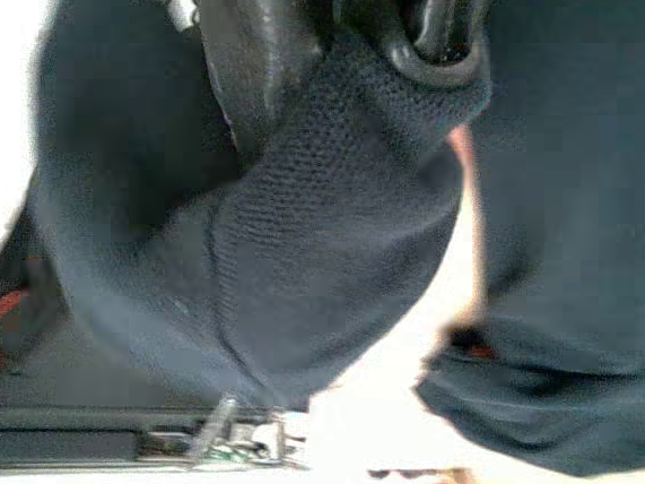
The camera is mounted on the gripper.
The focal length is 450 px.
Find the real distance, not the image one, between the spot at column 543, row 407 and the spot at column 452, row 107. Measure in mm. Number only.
278
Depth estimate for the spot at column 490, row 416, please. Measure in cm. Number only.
32.1
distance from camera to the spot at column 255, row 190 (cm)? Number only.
6.2
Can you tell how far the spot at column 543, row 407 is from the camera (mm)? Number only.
280
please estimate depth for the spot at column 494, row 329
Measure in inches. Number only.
10.9
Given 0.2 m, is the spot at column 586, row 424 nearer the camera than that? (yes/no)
no
